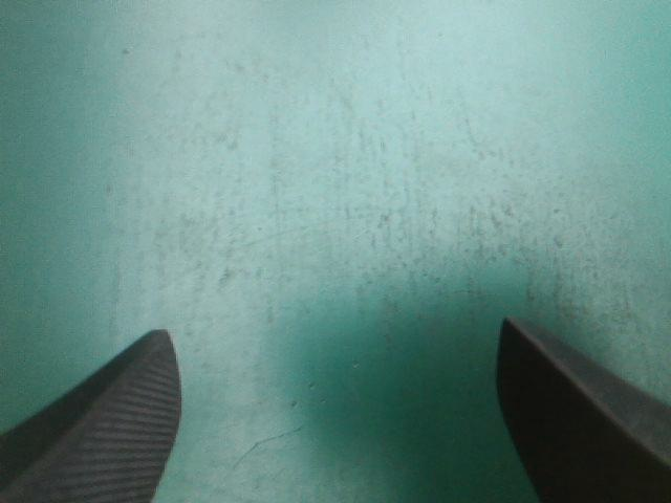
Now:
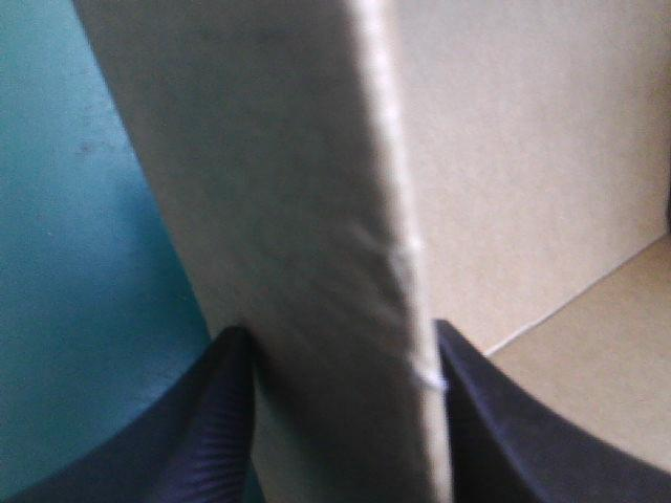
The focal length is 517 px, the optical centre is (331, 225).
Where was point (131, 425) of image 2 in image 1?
on the gripper
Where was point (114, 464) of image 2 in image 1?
on the gripper
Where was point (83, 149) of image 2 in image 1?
[233, 276]
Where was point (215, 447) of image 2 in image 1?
on the gripper
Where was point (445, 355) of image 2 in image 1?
on the gripper
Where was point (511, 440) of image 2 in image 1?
on the gripper
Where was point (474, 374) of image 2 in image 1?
on the gripper
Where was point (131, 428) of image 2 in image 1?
on the gripper
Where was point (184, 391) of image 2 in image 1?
on the gripper
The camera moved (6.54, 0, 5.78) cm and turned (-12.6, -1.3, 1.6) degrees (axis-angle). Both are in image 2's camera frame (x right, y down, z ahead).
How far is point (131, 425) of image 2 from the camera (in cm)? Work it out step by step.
Match in image 1: it moves with the camera, so can't triangulate
Depth ≈ 7.9 cm
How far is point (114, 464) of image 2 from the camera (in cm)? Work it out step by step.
Match in image 1: it moves with the camera, so can't triangulate
Depth ≈ 6.8 cm
